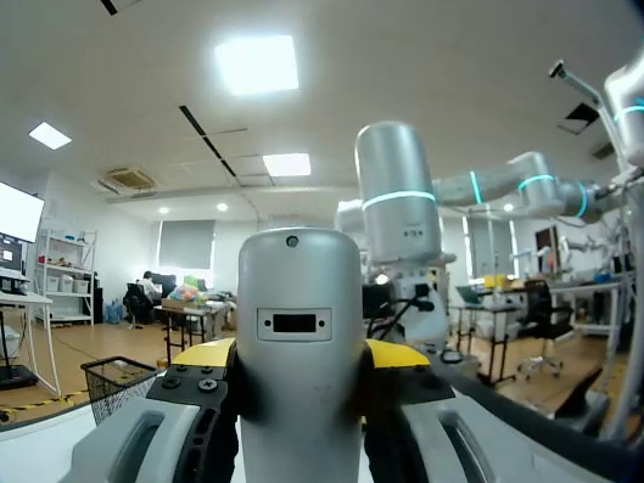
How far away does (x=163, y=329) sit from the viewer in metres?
4.089

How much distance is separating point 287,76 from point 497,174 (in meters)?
1.807

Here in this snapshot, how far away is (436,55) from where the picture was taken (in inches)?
60.62

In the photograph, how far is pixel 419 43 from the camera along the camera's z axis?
4.738 ft

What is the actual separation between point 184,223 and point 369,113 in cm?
478.4

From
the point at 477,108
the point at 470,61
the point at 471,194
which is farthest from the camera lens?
the point at 477,108

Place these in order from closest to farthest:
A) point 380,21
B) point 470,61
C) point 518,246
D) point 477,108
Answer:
1. point 380,21
2. point 470,61
3. point 477,108
4. point 518,246

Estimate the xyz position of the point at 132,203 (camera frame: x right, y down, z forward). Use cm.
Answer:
(-383.8, -73.9, 416.4)

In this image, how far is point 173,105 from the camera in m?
1.963

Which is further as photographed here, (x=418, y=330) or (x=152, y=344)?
(x=152, y=344)

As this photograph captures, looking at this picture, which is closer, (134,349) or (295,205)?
(134,349)

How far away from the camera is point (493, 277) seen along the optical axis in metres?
3.993

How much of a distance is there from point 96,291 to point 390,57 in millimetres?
5665

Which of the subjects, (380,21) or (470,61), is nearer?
(380,21)

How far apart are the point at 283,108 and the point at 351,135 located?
0.896 meters

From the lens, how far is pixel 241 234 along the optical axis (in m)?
5.410

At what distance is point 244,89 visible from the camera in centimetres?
184.7

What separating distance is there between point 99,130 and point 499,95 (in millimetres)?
4457

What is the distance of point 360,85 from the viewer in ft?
6.546

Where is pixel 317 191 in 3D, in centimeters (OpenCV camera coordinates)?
(-7.8, -83.5, 427.0)

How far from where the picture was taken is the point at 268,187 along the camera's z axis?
4.118 m

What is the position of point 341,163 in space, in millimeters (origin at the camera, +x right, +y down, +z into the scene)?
(281, -1088, 3497)

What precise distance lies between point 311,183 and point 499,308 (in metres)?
3.294
